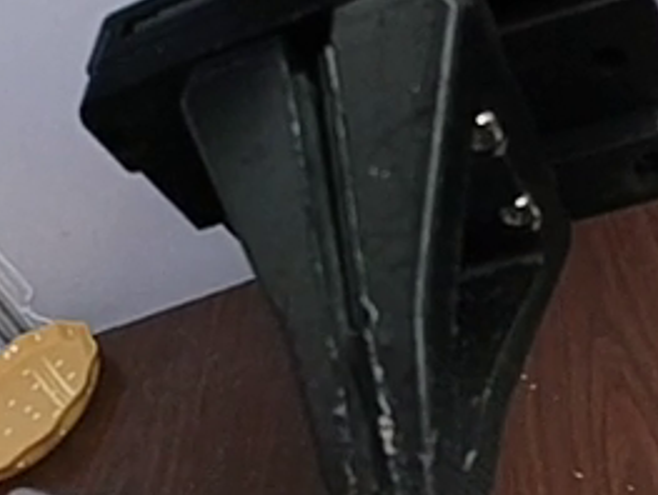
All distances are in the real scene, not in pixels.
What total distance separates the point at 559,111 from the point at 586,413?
353mm

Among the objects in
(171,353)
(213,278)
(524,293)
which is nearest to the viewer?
(524,293)

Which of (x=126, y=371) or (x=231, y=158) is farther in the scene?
(x=126, y=371)

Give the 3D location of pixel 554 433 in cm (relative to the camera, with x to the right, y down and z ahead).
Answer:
(12.7, 10.8, 46.1)

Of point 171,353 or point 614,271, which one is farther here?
point 171,353

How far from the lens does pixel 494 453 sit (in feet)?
0.385

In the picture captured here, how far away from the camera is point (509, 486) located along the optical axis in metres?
0.447

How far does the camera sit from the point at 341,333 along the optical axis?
0.349 ft

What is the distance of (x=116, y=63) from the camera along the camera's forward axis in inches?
5.52

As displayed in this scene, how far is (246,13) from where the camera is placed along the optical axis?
0.420 feet

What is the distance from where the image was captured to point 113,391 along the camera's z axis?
71.2 centimetres

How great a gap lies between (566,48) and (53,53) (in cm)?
64.7

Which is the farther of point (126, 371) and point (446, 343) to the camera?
point (126, 371)

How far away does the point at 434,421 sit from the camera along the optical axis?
0.101 meters

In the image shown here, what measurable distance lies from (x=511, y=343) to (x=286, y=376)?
1.631ft

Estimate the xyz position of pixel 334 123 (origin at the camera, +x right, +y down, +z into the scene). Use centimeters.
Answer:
(0.1, -1.7, 11.4)

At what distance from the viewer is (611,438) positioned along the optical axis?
0.438 metres

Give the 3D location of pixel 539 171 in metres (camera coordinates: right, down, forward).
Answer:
(0.035, -0.013, 0.137)

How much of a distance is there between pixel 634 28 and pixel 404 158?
0.052 meters

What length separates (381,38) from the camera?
0.112 meters

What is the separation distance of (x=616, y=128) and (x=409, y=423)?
0.247ft

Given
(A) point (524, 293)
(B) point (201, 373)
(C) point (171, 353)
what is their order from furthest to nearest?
1. (C) point (171, 353)
2. (B) point (201, 373)
3. (A) point (524, 293)
